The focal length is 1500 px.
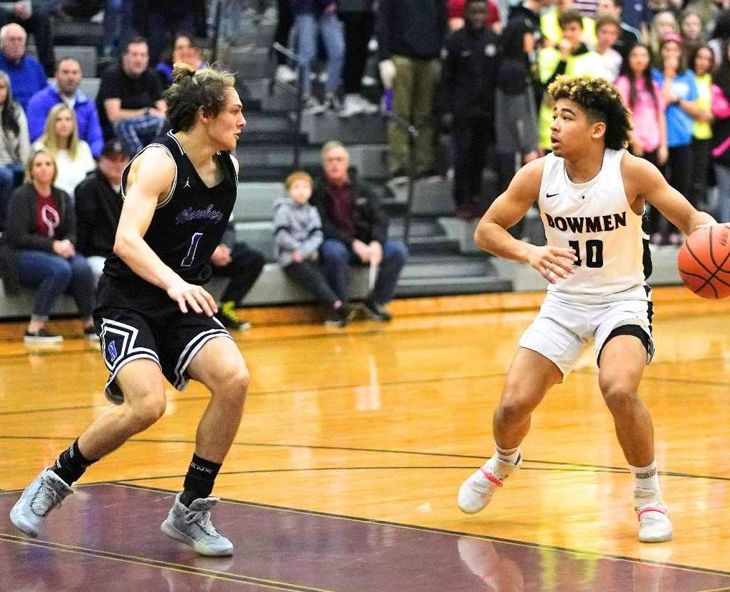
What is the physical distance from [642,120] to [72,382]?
22.3 feet

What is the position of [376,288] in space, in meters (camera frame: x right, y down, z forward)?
(0.10, -0.06, 12.98)

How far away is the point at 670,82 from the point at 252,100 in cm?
414

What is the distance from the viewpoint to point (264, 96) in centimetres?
1506

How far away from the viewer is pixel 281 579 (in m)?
4.86

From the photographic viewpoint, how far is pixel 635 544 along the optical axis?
5354 mm

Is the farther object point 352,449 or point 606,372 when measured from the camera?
point 352,449

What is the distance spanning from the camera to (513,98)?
1367 cm

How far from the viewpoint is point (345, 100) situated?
1492cm

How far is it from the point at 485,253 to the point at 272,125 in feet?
8.10

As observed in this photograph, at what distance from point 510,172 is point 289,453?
7204 mm

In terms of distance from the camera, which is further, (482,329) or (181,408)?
(482,329)

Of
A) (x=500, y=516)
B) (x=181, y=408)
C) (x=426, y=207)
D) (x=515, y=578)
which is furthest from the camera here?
(x=426, y=207)

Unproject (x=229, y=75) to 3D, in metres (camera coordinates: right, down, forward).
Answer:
(-0.49, -0.80, 5.46)

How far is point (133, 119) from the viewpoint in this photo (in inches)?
480

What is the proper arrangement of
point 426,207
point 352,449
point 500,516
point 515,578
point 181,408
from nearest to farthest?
point 515,578, point 500,516, point 352,449, point 181,408, point 426,207

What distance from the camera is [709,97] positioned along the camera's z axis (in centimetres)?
1496

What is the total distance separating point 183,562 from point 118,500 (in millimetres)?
1081

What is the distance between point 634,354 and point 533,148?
8.41 m

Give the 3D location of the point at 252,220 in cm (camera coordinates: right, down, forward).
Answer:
(-102, -68, 1358)

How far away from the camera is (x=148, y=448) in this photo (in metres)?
7.36

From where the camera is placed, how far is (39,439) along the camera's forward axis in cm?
755
